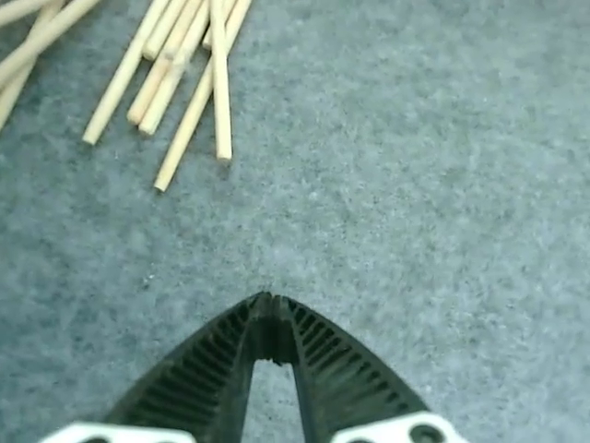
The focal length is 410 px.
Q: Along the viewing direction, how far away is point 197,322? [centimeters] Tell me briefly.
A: Measured from the camera, point 197,322 is 14.9 cm away.
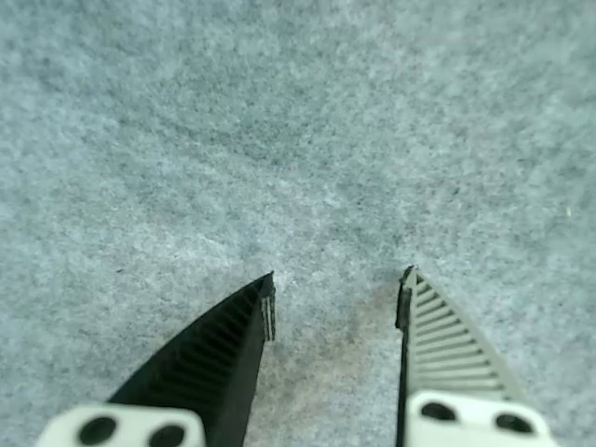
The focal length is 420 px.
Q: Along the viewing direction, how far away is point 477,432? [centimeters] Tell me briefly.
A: Measured from the camera, point 477,432 is 7.1 cm away.
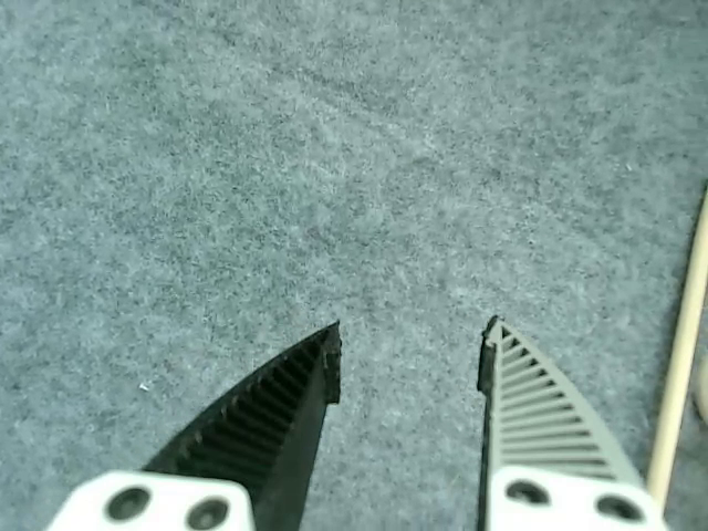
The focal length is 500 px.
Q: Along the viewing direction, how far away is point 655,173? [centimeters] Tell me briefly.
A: Measured from the camera, point 655,173 is 17.4 cm away.
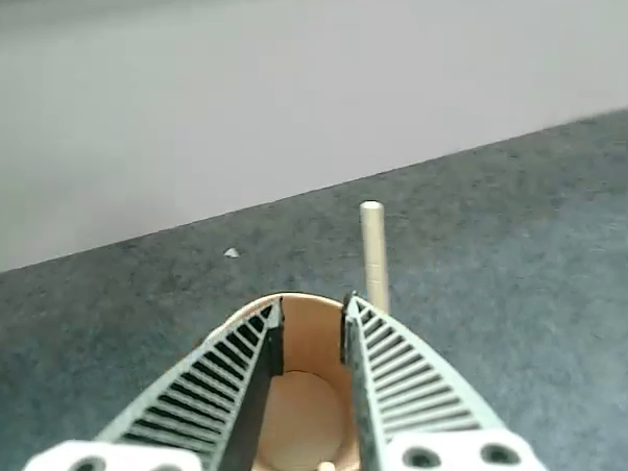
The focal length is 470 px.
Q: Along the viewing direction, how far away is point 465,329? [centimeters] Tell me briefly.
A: Measured from the camera, point 465,329 is 39.7 cm away.
